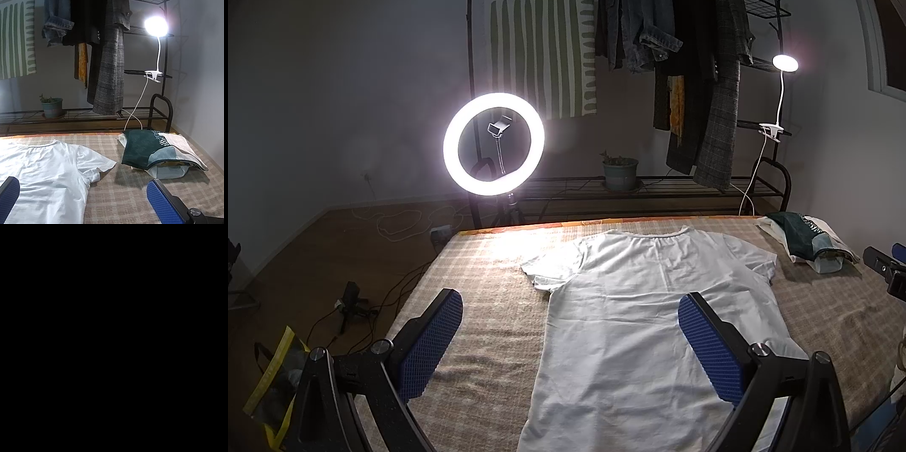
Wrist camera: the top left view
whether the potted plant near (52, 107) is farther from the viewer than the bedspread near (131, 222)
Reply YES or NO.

YES.

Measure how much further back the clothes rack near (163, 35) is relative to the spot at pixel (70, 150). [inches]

11 in.

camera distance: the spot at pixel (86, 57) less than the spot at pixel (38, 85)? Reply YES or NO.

YES.

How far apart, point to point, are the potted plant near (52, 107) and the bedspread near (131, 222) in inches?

34 in.

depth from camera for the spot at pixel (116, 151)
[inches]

21 in.

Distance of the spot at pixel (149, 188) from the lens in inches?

4 in.

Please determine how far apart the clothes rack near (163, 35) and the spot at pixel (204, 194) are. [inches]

31 in.

